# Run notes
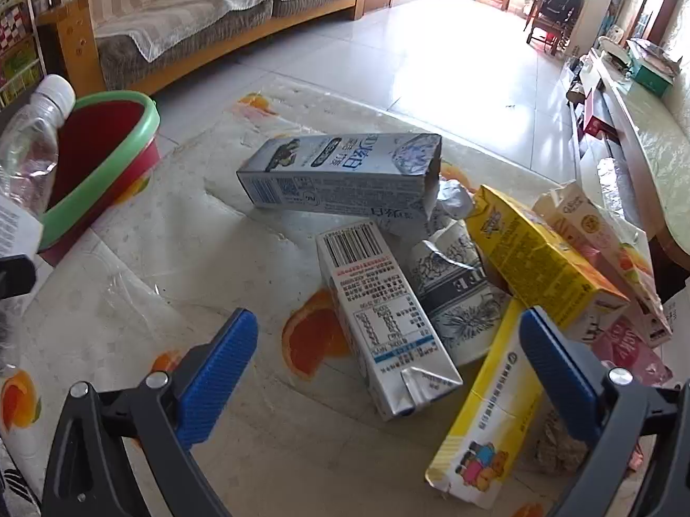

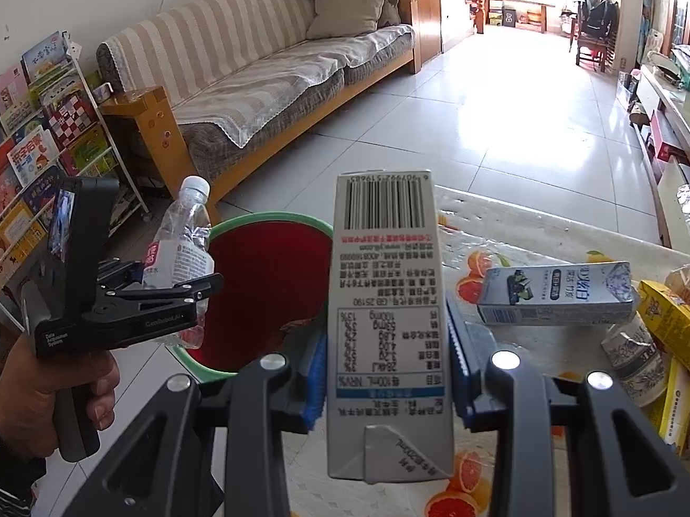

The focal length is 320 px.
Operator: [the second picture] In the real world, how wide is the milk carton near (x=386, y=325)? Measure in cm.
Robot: 3.5
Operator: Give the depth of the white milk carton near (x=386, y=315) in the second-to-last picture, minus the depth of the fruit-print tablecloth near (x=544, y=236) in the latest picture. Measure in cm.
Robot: -23.0
